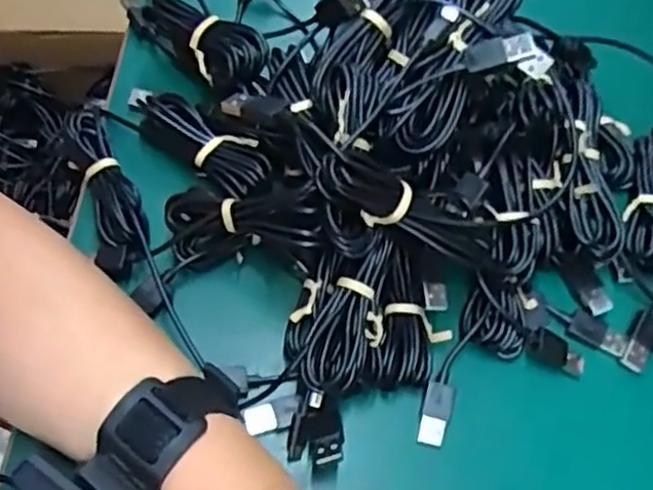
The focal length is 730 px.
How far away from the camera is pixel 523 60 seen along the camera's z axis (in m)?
0.338

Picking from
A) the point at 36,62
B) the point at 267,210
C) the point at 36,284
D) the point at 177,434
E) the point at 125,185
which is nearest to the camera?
the point at 177,434

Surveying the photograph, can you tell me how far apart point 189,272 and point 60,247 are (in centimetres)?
7.7

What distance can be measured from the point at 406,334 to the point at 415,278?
0.029m

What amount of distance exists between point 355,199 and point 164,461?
0.134 metres

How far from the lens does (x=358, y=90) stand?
1.104 ft

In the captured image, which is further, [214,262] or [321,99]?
[214,262]

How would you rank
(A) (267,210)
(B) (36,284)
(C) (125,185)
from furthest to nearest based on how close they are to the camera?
(C) (125,185) → (A) (267,210) → (B) (36,284)

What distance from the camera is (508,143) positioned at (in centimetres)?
38.7

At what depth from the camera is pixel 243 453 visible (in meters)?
0.293

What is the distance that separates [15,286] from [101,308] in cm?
3.8

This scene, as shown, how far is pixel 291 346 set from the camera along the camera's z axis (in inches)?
13.98

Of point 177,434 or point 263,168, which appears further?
point 263,168

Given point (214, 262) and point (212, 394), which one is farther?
point (214, 262)

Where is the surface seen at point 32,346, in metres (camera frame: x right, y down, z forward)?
(-0.126, 0.043, 0.304)

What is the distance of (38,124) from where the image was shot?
78.6cm

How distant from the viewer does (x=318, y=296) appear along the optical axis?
0.361m

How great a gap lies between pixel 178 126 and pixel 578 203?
0.215m

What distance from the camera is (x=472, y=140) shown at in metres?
0.374

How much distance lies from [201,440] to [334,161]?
0.414 ft

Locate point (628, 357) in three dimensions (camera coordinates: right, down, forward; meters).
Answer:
(0.154, 0.058, 0.380)

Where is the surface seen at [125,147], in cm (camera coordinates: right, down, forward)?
(-11.6, -5.6, 41.8)

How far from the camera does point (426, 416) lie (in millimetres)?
359
